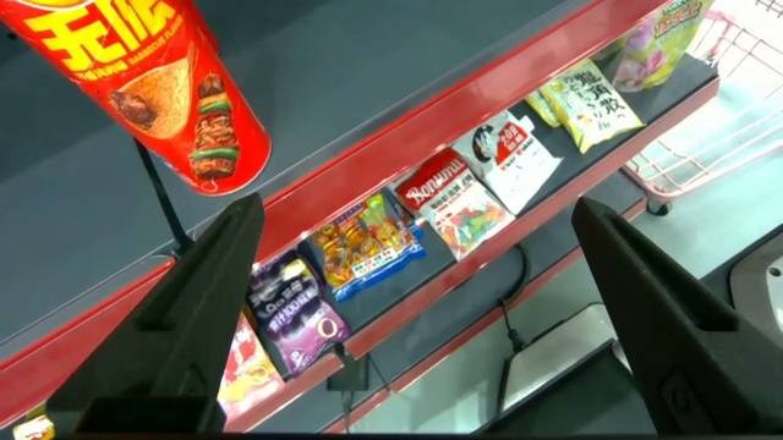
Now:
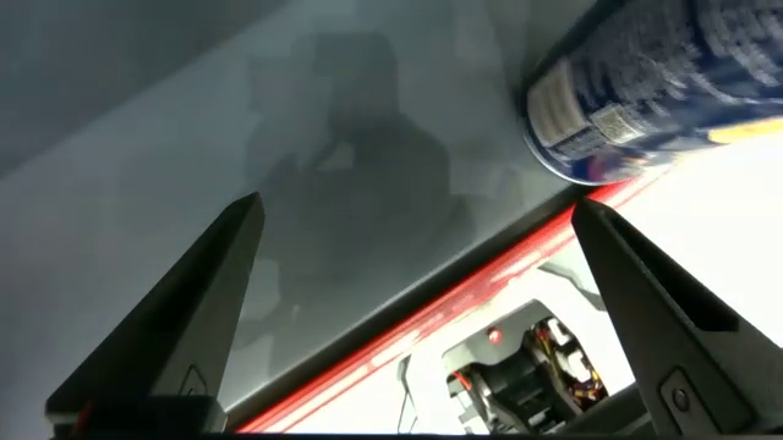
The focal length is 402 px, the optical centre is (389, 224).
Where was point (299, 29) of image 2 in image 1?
out of view
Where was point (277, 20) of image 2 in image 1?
out of view
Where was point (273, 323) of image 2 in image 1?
[428, 65]
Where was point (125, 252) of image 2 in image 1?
[344, 45]
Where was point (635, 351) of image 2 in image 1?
on the gripper
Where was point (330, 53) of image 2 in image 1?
out of view
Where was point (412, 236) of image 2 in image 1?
[505, 22]
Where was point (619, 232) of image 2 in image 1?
on the gripper
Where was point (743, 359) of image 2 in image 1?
on the gripper
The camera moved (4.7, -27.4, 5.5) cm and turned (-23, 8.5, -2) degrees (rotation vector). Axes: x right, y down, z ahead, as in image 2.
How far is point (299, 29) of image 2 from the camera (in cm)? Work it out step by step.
In image 1: out of view, so can't triangulate
Depth by eye ≈ 18.5 cm
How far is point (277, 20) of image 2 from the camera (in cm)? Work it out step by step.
In image 1: out of view, so can't triangulate
Depth by eye ≈ 18.5 cm
